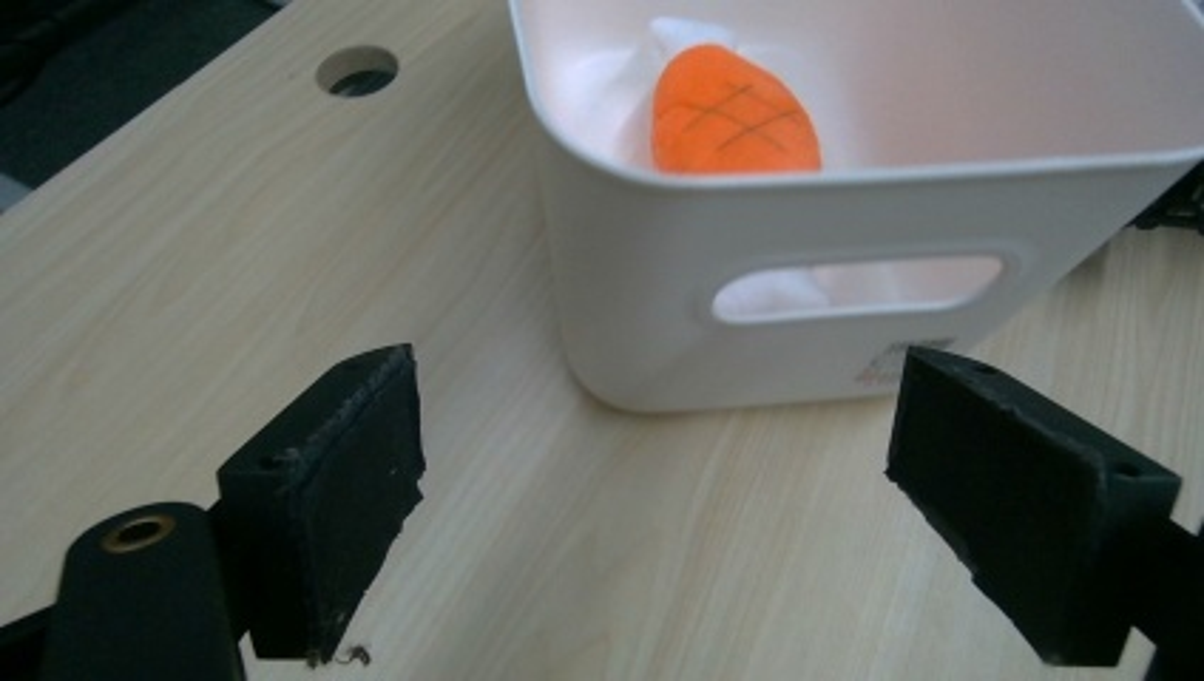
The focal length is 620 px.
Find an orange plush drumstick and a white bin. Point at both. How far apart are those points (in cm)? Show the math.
Orange plush drumstick: at (734, 126), depth ≈ 28.4 cm
White bin: at (725, 330), depth ≈ 19.8 cm
Gap across the image ≈ 9.8 cm
Depth gap = 28.4 - 19.8 = 8.6 cm
Straight-line distance = sqrt(gap across the image^2 + depth gap^2) = sqrt(9.8^2 + 8.6^2) = 13.0 cm
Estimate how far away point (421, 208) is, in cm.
32.0
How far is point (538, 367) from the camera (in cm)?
27.6
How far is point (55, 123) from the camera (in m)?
1.267
